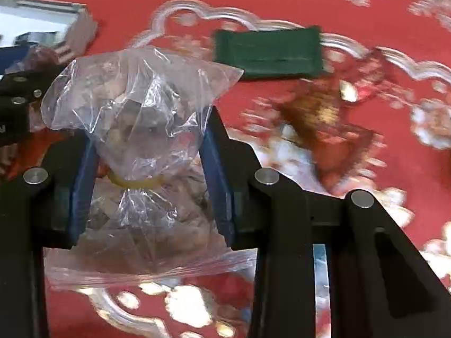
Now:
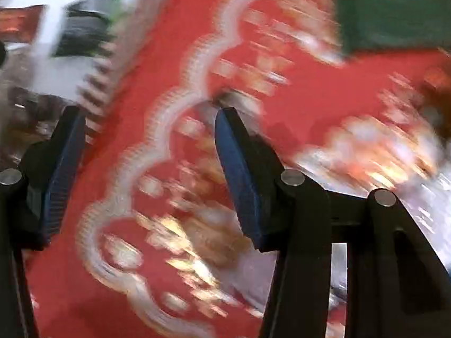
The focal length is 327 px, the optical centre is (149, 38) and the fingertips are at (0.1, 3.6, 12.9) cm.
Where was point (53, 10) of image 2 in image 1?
[6, 39]
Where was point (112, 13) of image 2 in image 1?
[49, 44]
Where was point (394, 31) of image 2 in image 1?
[260, 63]
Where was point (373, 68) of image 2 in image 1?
[240, 92]
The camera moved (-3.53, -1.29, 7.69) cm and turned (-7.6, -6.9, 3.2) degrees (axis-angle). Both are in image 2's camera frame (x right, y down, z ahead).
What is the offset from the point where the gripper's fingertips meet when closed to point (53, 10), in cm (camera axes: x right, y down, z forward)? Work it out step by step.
Match in image 1: (6, 39)
Lens distortion: too large to triangulate
Estimated depth: about 33.0 cm
Right of the camera: about -10.0 cm
Down from the camera: about -3.0 cm
From the fingertips = (right, down, depth) - fingertips = (-10.0, -3.0, 33.0) - (0.1, 3.6, 12.9) = (-10.1, -6.6, 20.1) cm
Would closing now pinch that exact spot? no
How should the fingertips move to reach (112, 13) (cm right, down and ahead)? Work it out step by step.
Match in image 1: (49, 44)
Lens distortion: too large to triangulate
Estimated depth: about 26.4 cm
Right of the camera = (x - centre x) * depth / focal length = (112 - 149) * 26.4 / 327 = -3.0 cm
Down from the camera = (y - centre y) * depth / focal length = (13 - 38) * 26.4 / 327 = -2.0 cm
From the fingertips = (right, down, depth) - fingertips = (-3.0, -2.0, 26.4) - (0.1, 3.6, 12.9) = (-3.1, -5.6, 13.5) cm
Would closing now pinch that exact spot? no
